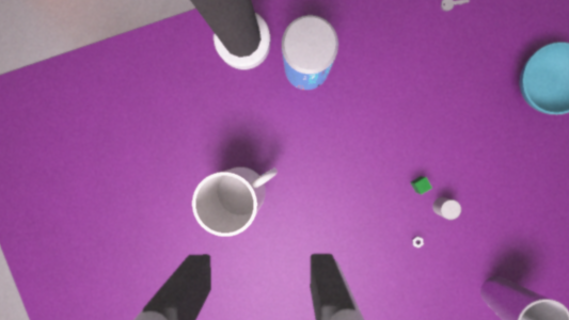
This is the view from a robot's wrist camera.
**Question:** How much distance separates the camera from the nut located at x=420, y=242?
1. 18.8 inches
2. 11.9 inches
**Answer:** 1

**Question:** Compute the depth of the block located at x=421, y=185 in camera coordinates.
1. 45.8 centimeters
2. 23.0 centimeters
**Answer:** 1

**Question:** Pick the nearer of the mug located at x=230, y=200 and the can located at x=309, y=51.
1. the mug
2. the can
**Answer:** 2

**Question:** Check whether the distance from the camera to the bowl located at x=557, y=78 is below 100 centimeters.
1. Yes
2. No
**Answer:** 1

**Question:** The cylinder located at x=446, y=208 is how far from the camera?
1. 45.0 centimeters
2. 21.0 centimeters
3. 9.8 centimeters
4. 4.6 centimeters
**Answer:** 1

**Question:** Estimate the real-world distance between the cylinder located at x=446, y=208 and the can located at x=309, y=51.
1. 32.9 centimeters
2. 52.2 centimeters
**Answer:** 1

